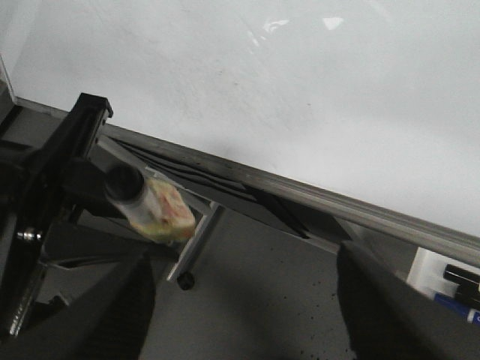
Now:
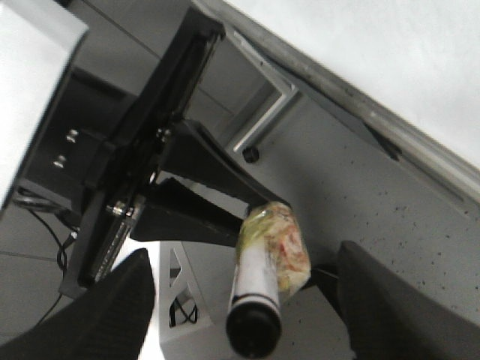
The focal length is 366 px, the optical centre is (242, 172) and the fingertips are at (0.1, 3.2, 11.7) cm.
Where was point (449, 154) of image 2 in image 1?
[302, 185]
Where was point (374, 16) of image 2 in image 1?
[225, 107]
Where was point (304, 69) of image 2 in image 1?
[193, 159]
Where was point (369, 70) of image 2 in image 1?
[235, 145]
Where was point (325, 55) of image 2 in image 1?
[204, 144]
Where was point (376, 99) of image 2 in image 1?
[247, 164]
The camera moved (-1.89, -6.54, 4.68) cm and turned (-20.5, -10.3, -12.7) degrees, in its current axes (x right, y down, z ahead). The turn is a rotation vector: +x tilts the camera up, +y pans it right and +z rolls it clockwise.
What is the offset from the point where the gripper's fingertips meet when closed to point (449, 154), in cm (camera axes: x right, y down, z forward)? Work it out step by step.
In image 1: (302, 185)
Lens distortion: small
With the camera's turn undone = (302, 185) rotated by (20.5, 10.3, 12.7) degrees = (388, 70)
Disparity in y = 70 - 154 = -84 px
Pixels from centre = 70 - 172 = -102 px
Depth = (focal length * move down - pixels from centre * move ahead) / disparity = (366 * (-6.54) - (-102) * 4.68) / (-84) = (-2393.64 - (-477.36)) / (-84) = -1916.28 / (-84) = 22.8 cm
Right of the camera = (x - centre x) * depth / focal length = (449 - 242) * 22.8 / 366 = 12.9 cm
Down from the camera = (y - centre y) * depth / focal length = (154 - 172) * 22.8 / 366 = -1.1 cm
From the fingertips = (right, down, depth) - fingertips = (12.9, -1.1, 22.8) - (0.1, 3.2, 11.7) = (12.8, -4.3, 11.1) cm
Would closing now pinch that exact spot? no
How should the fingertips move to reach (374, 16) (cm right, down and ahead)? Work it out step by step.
In image 1: (225, 107)
Lens distortion: small
With the camera's turn undone = (225, 107) rotated by (20.5, 10.3, 12.7) degrees = (327, -40)
Disparity in y = -40 - 16 = -56 px
Pixels from centre = -40 - 172 = -212 px
Depth = (focal length * move down - pixels from centre * move ahead) / disparity = (366 * (-6.54) - (-212) * 4.68) / (-56) = (-2393.64 - (-992.16)) / (-56) = -1401.48 / (-56) = 25.0 cm
Right of the camera ~ 8.9 cm
Down from the camera ~ -10.5 cm
From the fingertips = (right, down, depth) - fingertips = (8.9, -10.5, 25.0) - (0.1, 3.2, 11.7) = (8.8, -13.7, 13.3) cm
Would closing now pinch that exact spot? no
